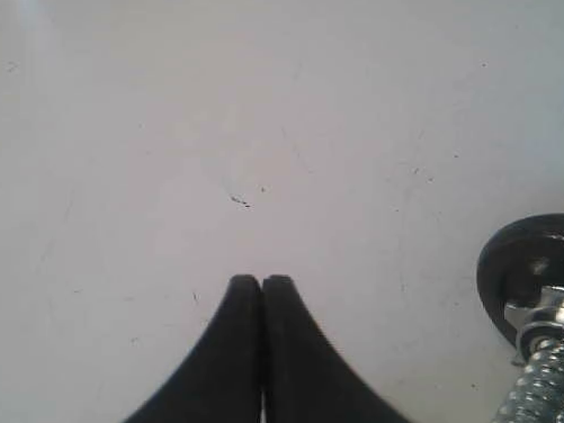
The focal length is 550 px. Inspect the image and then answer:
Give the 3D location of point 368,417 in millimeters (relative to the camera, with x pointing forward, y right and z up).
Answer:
(71, 10, -25)

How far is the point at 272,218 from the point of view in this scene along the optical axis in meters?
0.308

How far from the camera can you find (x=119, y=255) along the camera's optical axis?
290 millimetres

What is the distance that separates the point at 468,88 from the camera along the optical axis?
0.398 m

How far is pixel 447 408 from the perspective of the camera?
0.762 feet

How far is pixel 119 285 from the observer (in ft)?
0.907

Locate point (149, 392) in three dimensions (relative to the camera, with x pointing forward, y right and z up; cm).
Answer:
(23.7, -5.6, -7.5)

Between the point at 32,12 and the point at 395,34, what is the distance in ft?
1.114

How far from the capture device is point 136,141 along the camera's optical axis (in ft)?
1.186

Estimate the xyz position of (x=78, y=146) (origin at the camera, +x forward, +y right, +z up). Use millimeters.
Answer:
(358, -134, 43)

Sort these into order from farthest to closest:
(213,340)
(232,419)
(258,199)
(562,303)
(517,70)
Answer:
(517,70) → (258,199) → (562,303) → (213,340) → (232,419)

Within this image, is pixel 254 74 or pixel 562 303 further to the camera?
pixel 254 74

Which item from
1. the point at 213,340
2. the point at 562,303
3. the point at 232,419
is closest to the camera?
the point at 232,419

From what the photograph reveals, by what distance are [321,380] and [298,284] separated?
19.7cm

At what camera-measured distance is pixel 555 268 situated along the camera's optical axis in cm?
21.5

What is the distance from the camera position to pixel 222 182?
1.081 feet

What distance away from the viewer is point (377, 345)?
252 millimetres

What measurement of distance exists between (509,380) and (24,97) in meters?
0.363

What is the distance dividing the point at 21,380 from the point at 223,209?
13.0 centimetres

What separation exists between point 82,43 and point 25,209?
0.207 meters

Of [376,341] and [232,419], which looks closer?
[232,419]

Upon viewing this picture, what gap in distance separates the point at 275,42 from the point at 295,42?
1.7 centimetres

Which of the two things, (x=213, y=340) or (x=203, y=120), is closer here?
(x=213, y=340)
